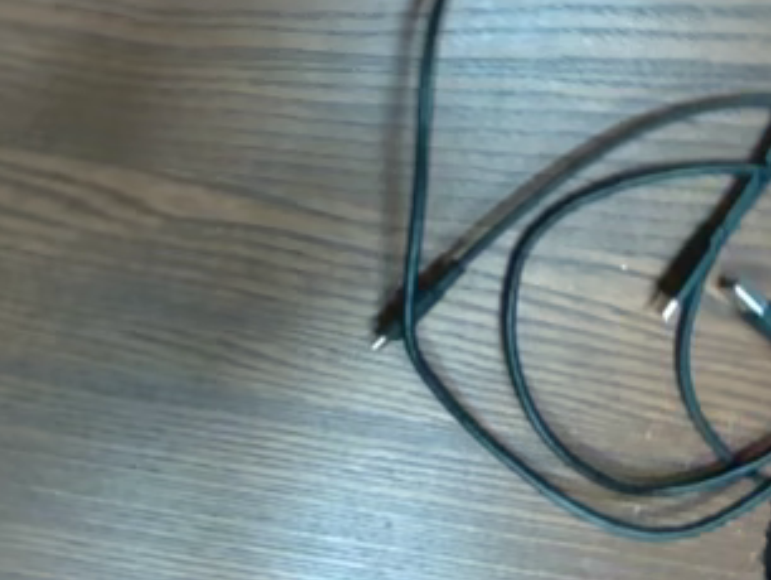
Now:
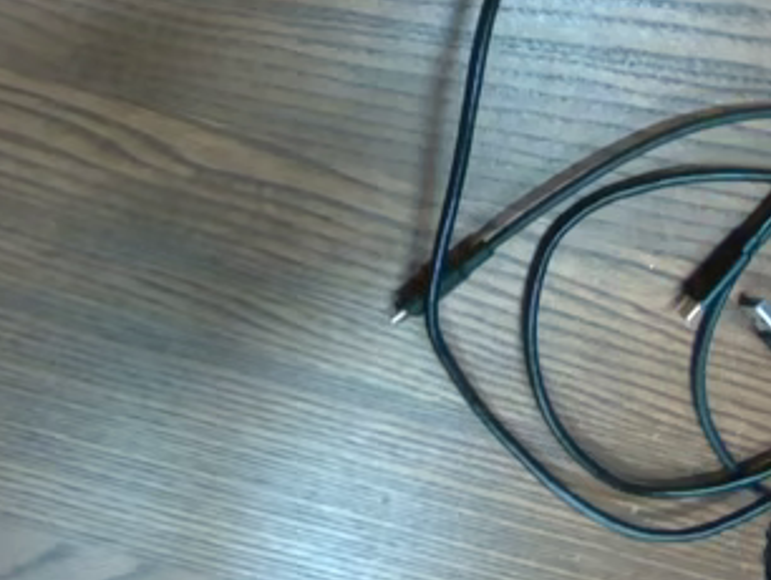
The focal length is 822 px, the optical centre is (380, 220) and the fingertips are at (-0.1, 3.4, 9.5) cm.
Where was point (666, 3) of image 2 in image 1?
[606, 10]
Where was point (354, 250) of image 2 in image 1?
[328, 282]
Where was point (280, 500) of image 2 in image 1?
[285, 535]
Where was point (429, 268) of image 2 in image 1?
[403, 292]
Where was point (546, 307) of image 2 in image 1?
[525, 318]
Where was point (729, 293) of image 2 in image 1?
[703, 286]
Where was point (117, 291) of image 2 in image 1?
[102, 345]
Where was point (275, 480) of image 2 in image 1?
[277, 515]
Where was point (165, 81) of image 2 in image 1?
[126, 137]
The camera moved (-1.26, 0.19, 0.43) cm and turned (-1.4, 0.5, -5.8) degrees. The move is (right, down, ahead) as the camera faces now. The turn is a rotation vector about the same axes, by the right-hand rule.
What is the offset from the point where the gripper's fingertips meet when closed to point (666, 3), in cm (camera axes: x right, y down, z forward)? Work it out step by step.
Match in image 1: (606, 10)
Lens distortion: small
Without the rotation = (606, 10) rotated by (1.4, -0.5, 5.8) degrees = (621, 13)
Shift in x = 621 - 666 = -45 px
Pixels from centre = 621 - 380 = 241 px
Depth = (focal length × move right - pixels from centre × move ahead) / shift = (822 × (-1.26) - 241 × 0.43) / (-45) = (-1035.72 - 103.63) / (-45) = -1139.35 / (-45) = 25.3 cm
Right of the camera = (x - centre x) × depth / focal length = (666 - 380) × 25.3 / 822 = 8.8 cm
Down from the camera = (y - centre y) × depth / focal length = (3 - 220) × 25.3 / 822 = -6.7 cm
From the fingertips = (right, down, depth) - fingertips = (8.8, -6.7, 25.3) - (-0.1, 3.4, 9.5) = (8.9, -10.1, 15.8) cm
Between the fingers? no
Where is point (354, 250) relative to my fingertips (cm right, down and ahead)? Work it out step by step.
Match in image 1: (328, 282)
Lens distortion: small
Without the rotation = (328, 282) rotated by (1.4, -0.5, 5.8) degrees = (316, 256)
Shift in x = 316 - 354 = -38 px
Pixels from centre = 316 - 380 = -64 px
Depth = (focal length × move right - pixels from centre × move ahead) / shift = (822 × (-1.26) - (-64) × 0.43) / (-38) = (-1035.72 - (-27.52)) / (-38) = -1008.2 / (-38) = 26.5 cm
Right of the camera = (x - centre x) × depth / focal length = (354 - 380) × 26.5 / 822 = -0.8 cm
Down from the camera = (y - centre y) × depth / focal length = (250 - 220) × 26.5 / 822 = 1.0 cm
From the fingertips = (right, down, depth) - fingertips = (-0.8, 1.0, 26.5) - (-0.1, 3.4, 9.5) = (-0.7, -2.4, 17.0) cm
Between the fingers? no
